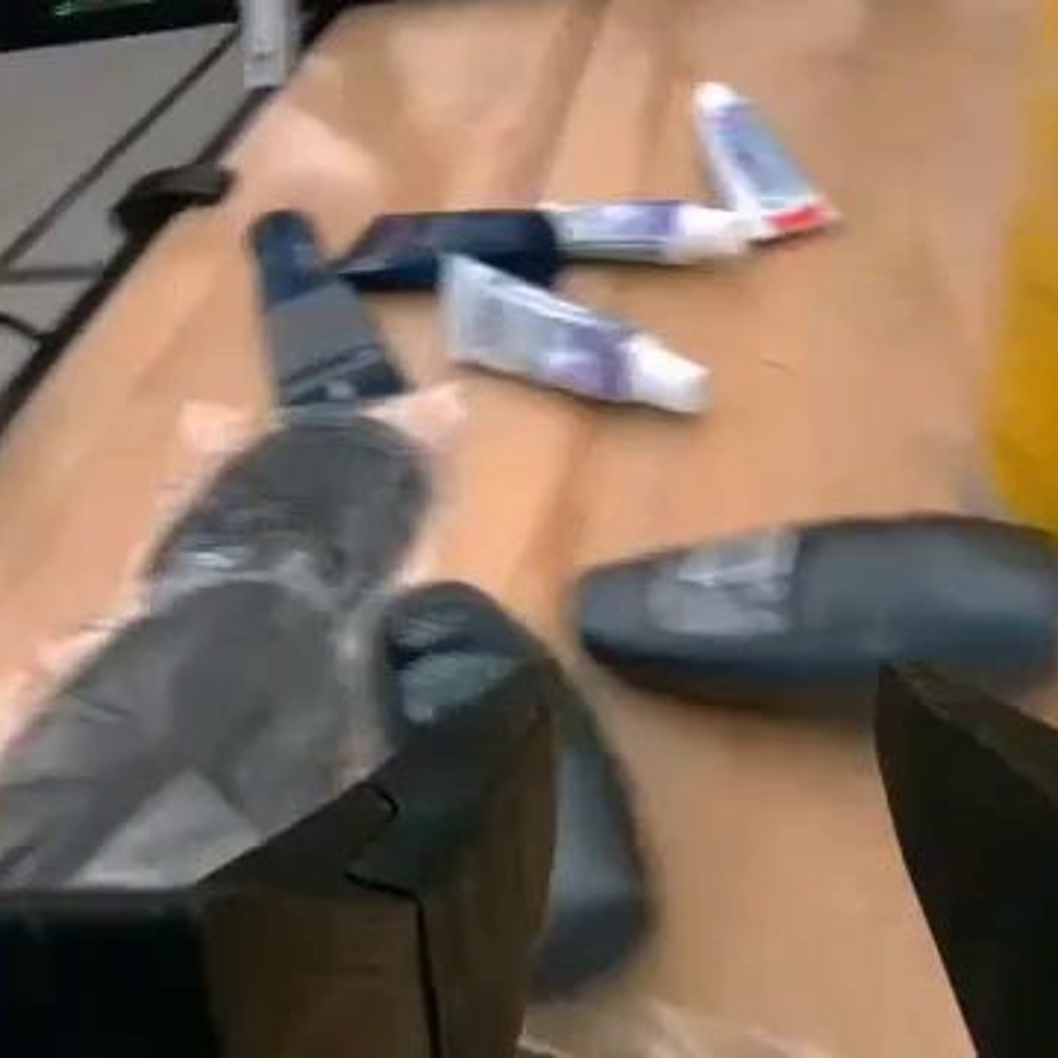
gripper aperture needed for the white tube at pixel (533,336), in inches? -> 1.1 in
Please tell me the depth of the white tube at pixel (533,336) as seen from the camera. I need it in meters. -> 0.320 m
